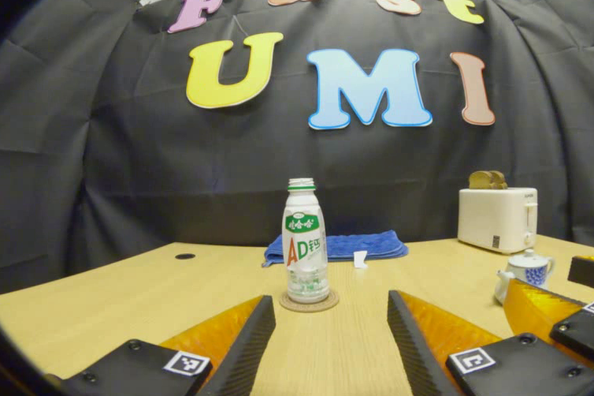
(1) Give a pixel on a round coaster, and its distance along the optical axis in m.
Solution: 317,306, 0.35 m
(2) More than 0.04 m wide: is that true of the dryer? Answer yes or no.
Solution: Not visible
